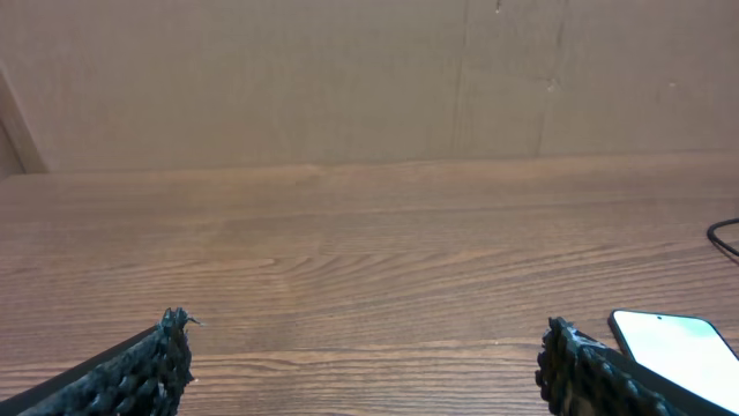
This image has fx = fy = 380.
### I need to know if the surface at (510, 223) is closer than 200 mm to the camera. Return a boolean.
false

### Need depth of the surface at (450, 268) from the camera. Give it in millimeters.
It's about 383 mm away.

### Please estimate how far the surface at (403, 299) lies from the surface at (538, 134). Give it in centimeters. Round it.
Roughly 42 cm.

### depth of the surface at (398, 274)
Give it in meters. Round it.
It's roughly 0.38 m from the lens.

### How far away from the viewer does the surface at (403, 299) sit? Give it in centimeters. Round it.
Depth: 35 cm.

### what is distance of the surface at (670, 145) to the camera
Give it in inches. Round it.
Somewhere near 25 in.

